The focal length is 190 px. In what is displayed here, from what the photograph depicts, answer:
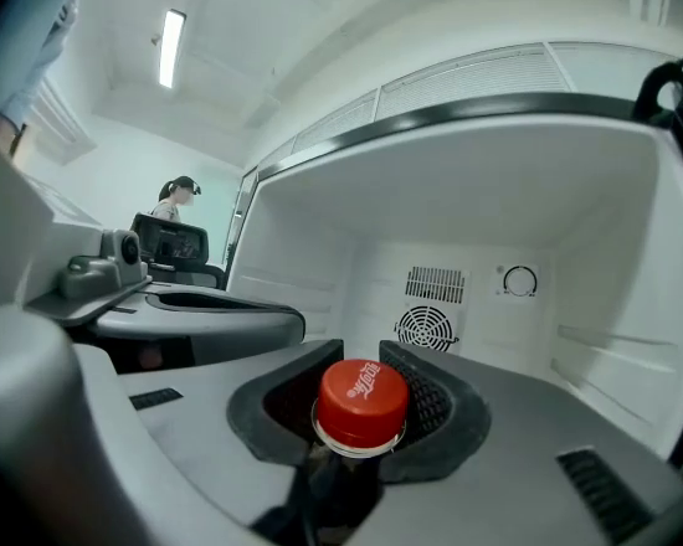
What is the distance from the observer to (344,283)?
370 mm

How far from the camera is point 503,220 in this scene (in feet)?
0.463

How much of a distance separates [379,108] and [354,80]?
683 mm

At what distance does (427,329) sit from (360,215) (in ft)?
0.640

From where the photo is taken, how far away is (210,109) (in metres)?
2.307

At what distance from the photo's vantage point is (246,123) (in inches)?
107.63

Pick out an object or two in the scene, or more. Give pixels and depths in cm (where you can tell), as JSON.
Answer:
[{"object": "dial", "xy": [520, 282], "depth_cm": 18.6}, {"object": "soda bottle", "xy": [361, 403]}, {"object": "fan grille", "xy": [425, 329], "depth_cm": 26.5}]

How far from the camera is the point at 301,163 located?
0.550 ft

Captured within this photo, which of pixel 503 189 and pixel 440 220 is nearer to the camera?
pixel 503 189

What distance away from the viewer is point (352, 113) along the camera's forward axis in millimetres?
1116

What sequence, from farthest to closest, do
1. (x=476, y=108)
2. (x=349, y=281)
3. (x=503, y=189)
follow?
(x=349, y=281) > (x=503, y=189) > (x=476, y=108)

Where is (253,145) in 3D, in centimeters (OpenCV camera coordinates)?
(-172.6, -233.7, 292.8)

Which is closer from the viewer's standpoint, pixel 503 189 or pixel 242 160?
pixel 503 189

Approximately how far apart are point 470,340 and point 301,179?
11.77 inches

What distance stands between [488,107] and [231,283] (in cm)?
29.5

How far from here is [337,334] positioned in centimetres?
37.0

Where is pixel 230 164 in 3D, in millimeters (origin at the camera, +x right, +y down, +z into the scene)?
(-2161, -1969, 2951)

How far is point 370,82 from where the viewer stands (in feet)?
3.296
